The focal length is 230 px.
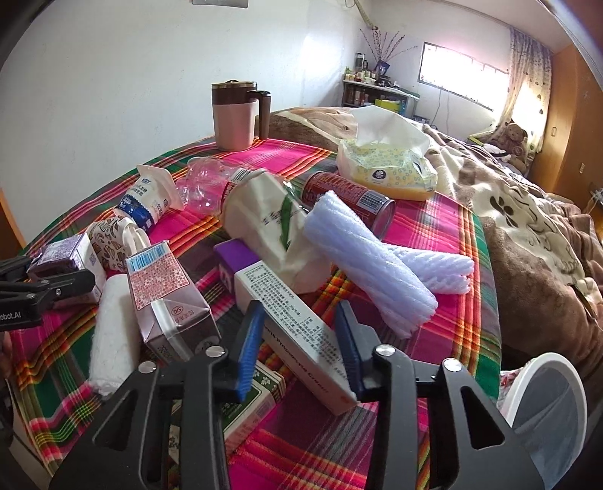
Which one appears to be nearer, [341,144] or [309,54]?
[341,144]

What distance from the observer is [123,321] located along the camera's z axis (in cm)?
11.2

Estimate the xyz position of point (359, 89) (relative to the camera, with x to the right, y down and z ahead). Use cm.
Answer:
(66.0, -166.4, 191.4)

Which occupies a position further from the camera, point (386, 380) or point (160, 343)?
point (160, 343)

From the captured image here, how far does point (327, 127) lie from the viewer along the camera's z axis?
642 millimetres

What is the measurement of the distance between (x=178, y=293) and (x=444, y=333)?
0.19 m

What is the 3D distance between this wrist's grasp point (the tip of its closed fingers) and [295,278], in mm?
32

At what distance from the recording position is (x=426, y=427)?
9.6 cm

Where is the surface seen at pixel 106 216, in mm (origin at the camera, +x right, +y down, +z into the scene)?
(-251, -46, 230)

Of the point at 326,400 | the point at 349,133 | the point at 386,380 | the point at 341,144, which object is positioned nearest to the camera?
the point at 386,380

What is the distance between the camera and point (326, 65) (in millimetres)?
1593

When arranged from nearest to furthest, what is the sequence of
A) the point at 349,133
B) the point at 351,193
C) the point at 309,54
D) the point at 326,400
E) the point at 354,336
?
the point at 354,336 → the point at 326,400 → the point at 351,193 → the point at 349,133 → the point at 309,54

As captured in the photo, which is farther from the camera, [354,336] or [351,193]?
[351,193]

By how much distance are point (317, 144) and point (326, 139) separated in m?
0.04

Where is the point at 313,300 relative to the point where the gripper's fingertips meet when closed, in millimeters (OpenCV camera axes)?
(12, 1, 41)

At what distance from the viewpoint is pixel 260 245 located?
15.7cm

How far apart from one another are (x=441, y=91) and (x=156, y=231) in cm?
274.7

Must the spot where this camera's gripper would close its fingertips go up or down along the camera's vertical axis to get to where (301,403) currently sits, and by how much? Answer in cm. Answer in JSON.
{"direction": "down", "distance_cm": 5.3}

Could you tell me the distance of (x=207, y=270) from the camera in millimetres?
185

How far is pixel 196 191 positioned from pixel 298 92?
179.8cm

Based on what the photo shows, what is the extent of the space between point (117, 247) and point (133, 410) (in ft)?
0.51

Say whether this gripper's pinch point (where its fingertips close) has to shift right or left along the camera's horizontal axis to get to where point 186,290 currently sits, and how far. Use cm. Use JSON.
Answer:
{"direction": "left", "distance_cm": 5.6}

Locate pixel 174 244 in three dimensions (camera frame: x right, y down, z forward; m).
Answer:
(-0.118, -0.006, 0.204)

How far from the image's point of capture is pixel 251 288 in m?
0.13

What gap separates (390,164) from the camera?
10.56 inches

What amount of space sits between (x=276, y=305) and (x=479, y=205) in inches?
23.66

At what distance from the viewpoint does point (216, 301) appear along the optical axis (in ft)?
0.54
